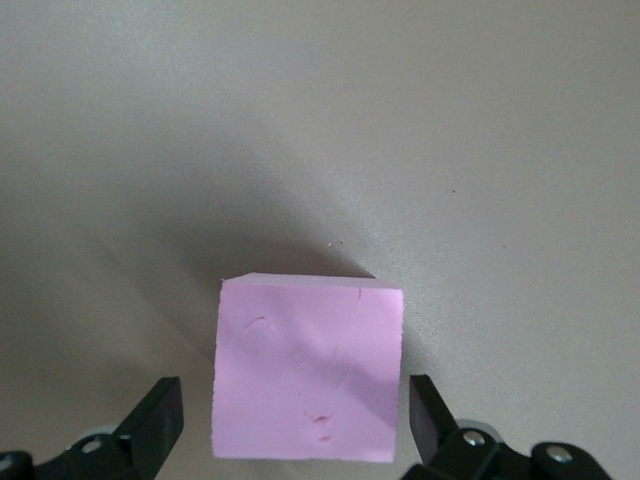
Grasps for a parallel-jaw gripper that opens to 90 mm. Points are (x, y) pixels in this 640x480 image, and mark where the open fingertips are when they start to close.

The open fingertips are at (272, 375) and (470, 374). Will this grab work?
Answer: No

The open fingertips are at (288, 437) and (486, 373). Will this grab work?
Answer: No

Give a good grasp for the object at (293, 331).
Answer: [[204, 348], [410, 353]]

